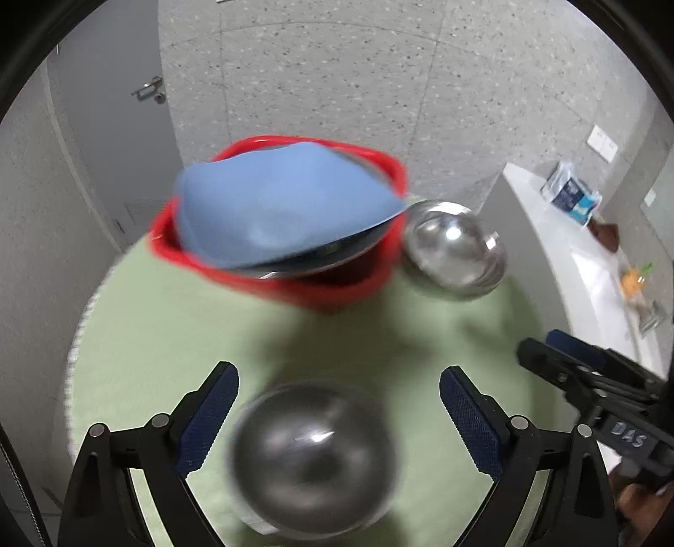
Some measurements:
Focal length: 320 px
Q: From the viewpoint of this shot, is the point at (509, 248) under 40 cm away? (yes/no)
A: no
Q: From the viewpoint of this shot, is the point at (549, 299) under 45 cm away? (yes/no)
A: no
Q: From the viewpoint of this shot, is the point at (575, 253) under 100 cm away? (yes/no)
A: yes
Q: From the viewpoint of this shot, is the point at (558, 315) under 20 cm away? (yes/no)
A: no
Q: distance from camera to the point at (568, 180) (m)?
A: 0.625 m or so.
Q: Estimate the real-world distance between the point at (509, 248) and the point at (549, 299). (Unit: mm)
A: ~249 mm
